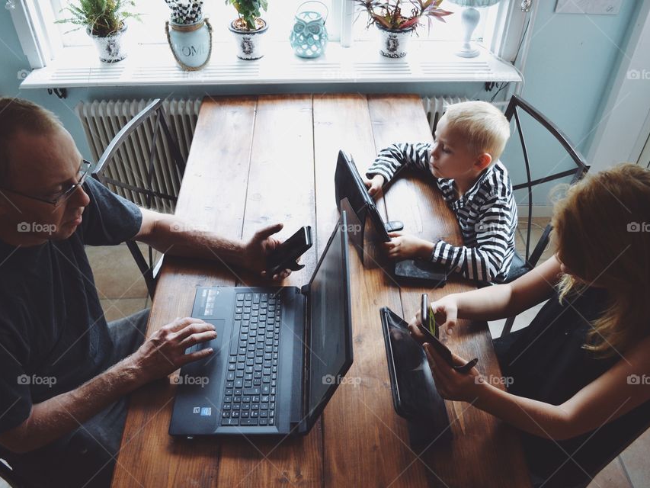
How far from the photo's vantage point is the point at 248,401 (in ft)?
3.57

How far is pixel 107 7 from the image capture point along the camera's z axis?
216 cm

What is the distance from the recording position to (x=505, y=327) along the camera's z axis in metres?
1.77

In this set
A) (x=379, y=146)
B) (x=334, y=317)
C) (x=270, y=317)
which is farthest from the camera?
(x=379, y=146)

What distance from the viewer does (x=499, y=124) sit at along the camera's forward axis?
1.59m

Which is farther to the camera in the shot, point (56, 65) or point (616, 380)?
point (56, 65)

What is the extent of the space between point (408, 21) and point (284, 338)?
161 centimetres

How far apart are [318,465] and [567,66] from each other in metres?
2.10

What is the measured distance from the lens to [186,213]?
1563 millimetres

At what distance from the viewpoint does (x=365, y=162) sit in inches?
69.8

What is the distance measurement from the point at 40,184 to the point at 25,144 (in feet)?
0.27

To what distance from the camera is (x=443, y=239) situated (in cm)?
150

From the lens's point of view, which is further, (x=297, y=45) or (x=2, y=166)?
(x=297, y=45)

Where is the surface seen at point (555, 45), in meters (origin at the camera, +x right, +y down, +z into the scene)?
(0.99, -0.86, 2.27)

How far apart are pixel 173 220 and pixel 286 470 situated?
757 mm

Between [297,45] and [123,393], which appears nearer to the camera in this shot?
[123,393]

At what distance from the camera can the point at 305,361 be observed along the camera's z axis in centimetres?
116

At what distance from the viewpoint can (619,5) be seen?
2.15 metres

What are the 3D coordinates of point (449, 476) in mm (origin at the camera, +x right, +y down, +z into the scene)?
(234, 434, 987)

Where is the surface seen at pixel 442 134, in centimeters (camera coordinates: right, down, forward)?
(36, -34, 163)

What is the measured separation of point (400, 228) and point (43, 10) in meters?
1.84

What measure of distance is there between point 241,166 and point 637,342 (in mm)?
1226

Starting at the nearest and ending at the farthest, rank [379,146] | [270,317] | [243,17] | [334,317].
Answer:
[334,317] → [270,317] → [379,146] → [243,17]
